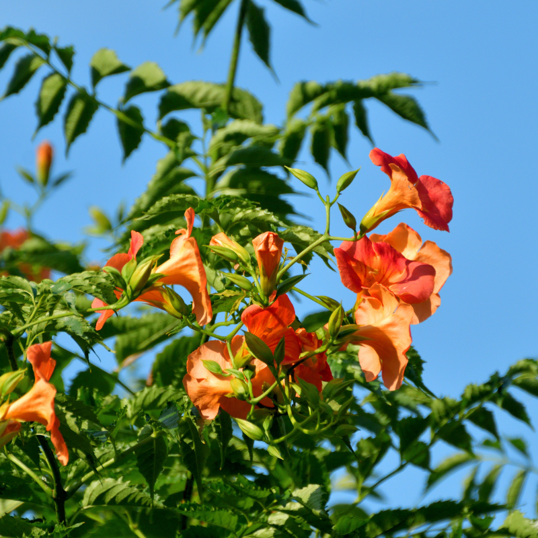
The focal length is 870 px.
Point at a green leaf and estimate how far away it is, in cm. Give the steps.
Position in the image: (210, 99)
Opposite edges: (163, 95), (261, 106)
Apparent size = sqrt((261 - 163)^2 + (106 - 95)^2) = 99 px
Actual size ≈ 6.1 cm
Depth = focal length * actual size / apparent size = 870 * 6.1 / 99 = 53.6 cm
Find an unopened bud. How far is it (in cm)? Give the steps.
Position in the image: (44, 162)
Opposite edges: (42, 186), (46, 140)
Apparent size = sqrt((46 - 42)^2 + (186 - 140)^2) = 46 px
Actual size ≈ 4.2 cm
Depth = focal length * actual size / apparent size = 870 * 4.2 / 46 = 79.4 cm
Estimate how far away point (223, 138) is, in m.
0.481
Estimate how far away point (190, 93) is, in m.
0.529
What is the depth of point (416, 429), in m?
0.399
